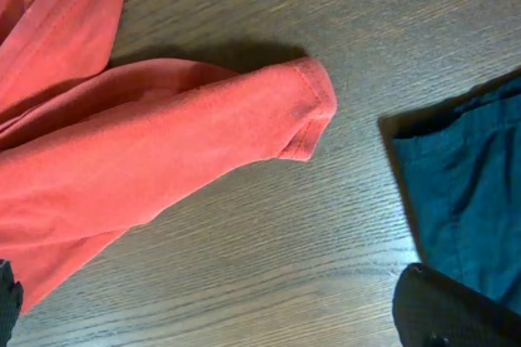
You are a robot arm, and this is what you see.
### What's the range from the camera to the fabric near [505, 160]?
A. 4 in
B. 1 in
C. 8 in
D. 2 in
C

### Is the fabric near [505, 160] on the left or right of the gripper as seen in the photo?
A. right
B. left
A

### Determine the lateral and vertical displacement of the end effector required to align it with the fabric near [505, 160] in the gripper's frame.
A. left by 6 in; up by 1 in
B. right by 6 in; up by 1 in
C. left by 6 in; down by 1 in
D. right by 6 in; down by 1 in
D

